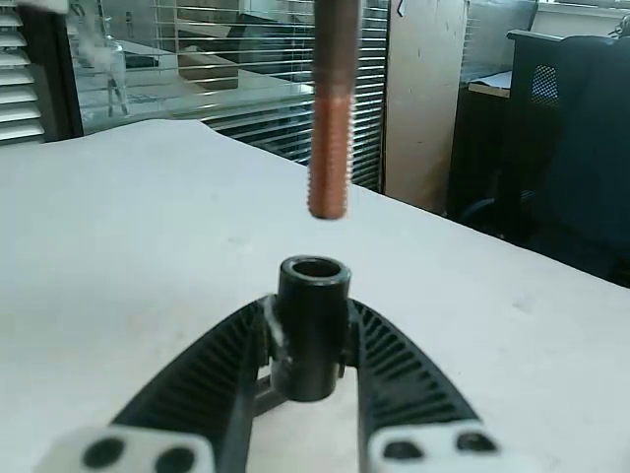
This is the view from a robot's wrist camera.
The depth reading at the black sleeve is 12 cm.
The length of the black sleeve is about 4 cm.
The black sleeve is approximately 2 cm in width.
